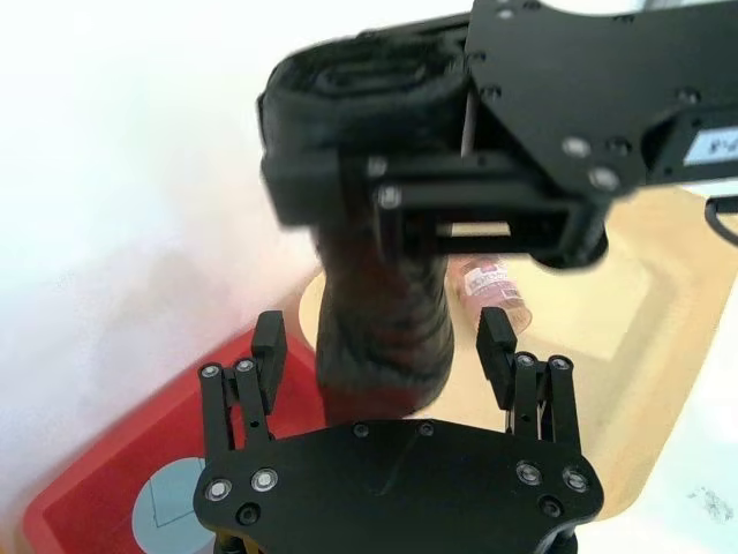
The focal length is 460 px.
Q1. Check whether the spot at (646, 74) lies at a greater depth than the spot at (188, 498).
A1. no

Q2. What's the spatial distance between the spot at (424, 176) and the spot at (219, 117)? Reply in plain English.
A2. Straight-line distance, the spot at (424, 176) to the spot at (219, 117): 7 inches.

Q3. Measured from the camera, is the spot at (219, 117) farther than the spot at (541, 283)?
A3. no

